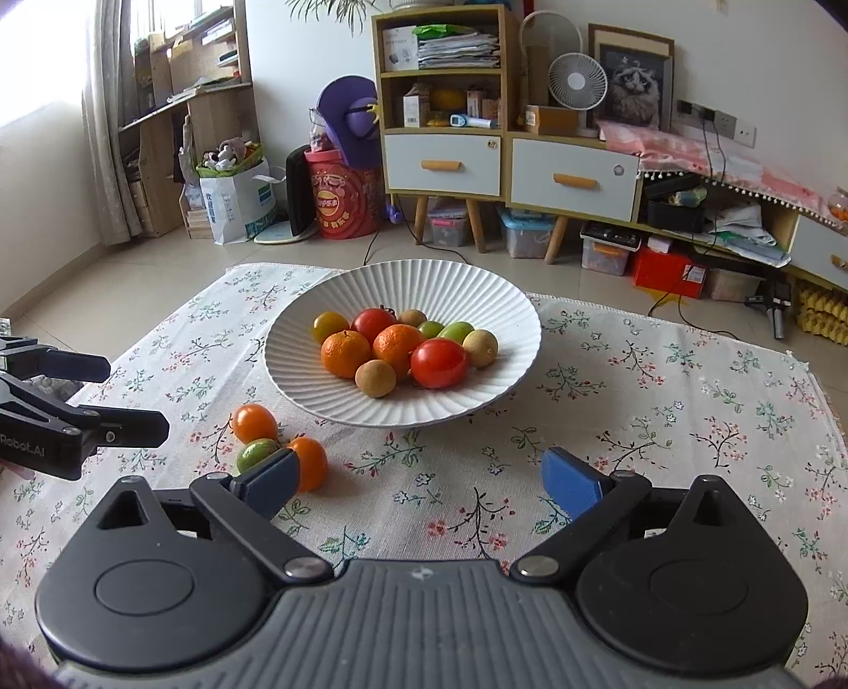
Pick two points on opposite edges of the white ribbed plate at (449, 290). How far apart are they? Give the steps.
True size ≈ 20.0 cm
Opposite edges: (264, 359), (540, 328)
Size in pixels = √((540 - 264)² + (359 - 328)²) = 278 px
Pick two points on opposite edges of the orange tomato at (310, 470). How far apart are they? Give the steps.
True size ≈ 3.3 cm
Opposite edges: (303, 437), (315, 489)
Size in pixels = √((315 - 303)² + (489 - 437)²) = 53 px
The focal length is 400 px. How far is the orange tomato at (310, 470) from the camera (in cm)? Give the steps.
Distance = focal length × true size / size in pixels = 400 × 3.3 / 53 = 24.9 cm
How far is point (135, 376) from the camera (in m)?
0.332
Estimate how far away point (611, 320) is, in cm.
34.8
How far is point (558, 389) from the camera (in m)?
0.290
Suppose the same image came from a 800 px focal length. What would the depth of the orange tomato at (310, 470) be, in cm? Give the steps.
Distance = focal length × true size / size in pixels = 800 × 3.3 / 53 = 49.8 cm
